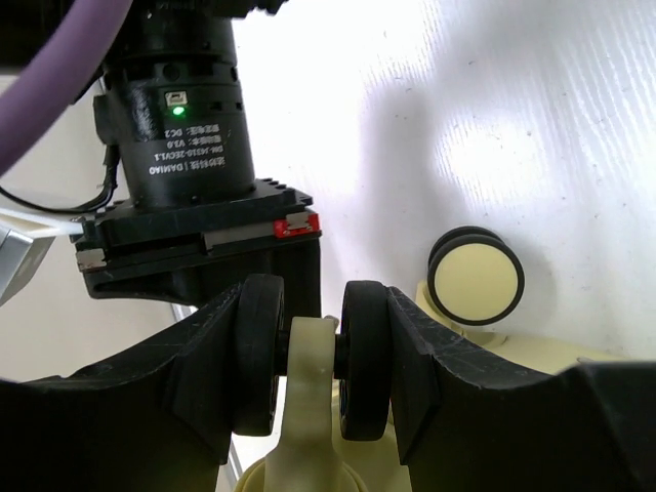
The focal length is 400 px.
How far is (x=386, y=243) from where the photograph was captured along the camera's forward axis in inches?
12.45

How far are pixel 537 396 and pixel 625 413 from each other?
0.011 meters

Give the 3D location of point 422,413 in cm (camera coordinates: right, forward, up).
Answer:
(2.0, 8.5, -3.4)

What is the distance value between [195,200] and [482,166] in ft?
0.638

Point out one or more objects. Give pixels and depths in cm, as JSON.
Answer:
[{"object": "twin caster wheel", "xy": [362, 359], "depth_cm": 11.7}]

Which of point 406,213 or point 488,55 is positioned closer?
point 488,55

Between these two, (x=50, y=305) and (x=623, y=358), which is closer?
(x=623, y=358)

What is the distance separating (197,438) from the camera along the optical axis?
3.68 inches

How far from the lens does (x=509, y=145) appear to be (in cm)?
26.0

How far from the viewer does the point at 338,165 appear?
1.066 feet

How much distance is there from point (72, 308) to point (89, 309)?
1.6 centimetres

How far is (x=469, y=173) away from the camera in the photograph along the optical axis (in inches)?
10.86

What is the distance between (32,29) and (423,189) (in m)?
0.237

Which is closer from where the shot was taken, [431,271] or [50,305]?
[431,271]

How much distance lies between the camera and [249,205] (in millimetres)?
163

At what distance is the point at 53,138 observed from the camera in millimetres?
420

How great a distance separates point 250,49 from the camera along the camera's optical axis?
0.348 meters

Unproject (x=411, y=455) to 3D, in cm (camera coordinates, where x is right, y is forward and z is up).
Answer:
(2.0, 9.9, -5.0)
